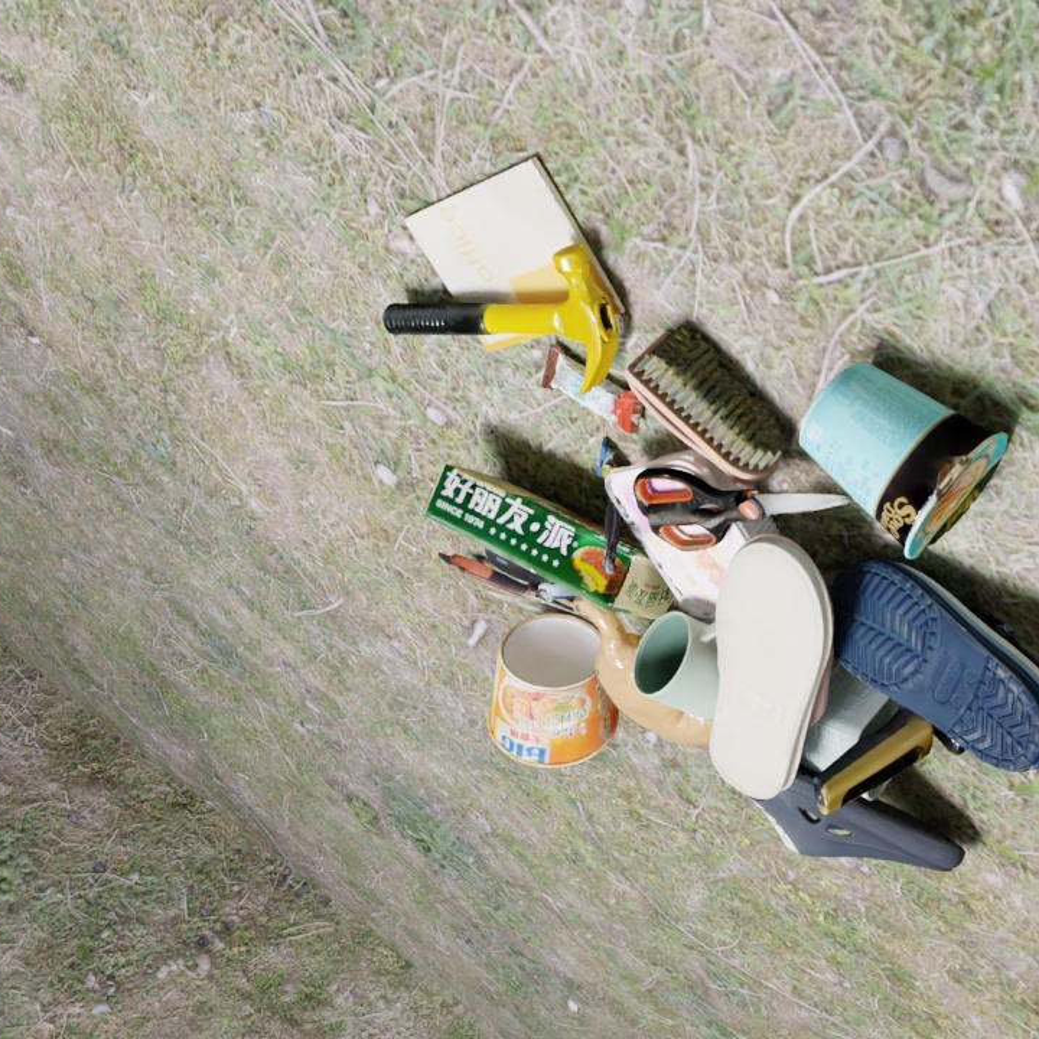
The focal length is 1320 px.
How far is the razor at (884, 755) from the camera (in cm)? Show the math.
Opposite edges: (818, 809), (927, 721)
Physical span parallel to the image plane ≈ 12.1 cm
Apparent span = sqrt((927 - 818)^2 + (809 - 721)^2) = 140 px
Distance = focal length * physical span / apparent span = 1320 * 12.1 / 140 = 114.1 cm
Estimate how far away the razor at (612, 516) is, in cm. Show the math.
Opposite edges: (611, 439), (606, 573)
Physical span parallel to the image plane ≈ 12.3 cm
Apparent span = sqrt((611 - 606)^2 + (573 - 439)^2) = 134 px
Distance = focal length * physical span / apparent span = 1320 * 12.3 / 134 = 121.2 cm
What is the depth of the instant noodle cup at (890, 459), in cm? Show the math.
Opposite edges: (834, 377), (966, 510)
Physical span parallel to the image plane ≈ 13.5 cm
Apparent span = sqrt((966 - 834)^2 + (510 - 377)^2) = 187 px
Distance = focal length * physical span / apparent span = 1320 * 13.5 / 187 = 95.3 cm
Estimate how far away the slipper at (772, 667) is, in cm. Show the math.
Opposite edges: (778, 535), (765, 799)
Physical span parallel to the image plane ≈ 22.7 cm
Apparent span = sqrt((778 - 765)^2 + (799 - 535)^2) = 264 px
Distance = focal length * physical span / apparent span = 1320 * 22.7 / 264 = 113.5 cm
